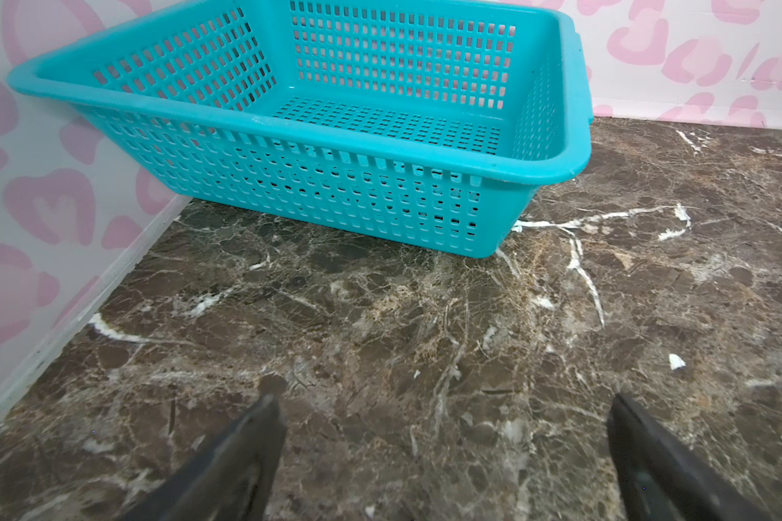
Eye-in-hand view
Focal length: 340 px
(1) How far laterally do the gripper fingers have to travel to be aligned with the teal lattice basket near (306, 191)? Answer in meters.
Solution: Maybe 0.089 m to the left.
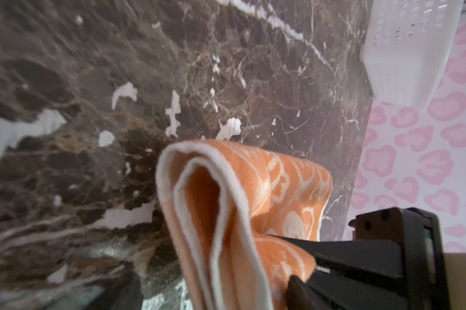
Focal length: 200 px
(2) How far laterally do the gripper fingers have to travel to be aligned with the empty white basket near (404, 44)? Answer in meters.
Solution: Maybe 0.293 m to the right.
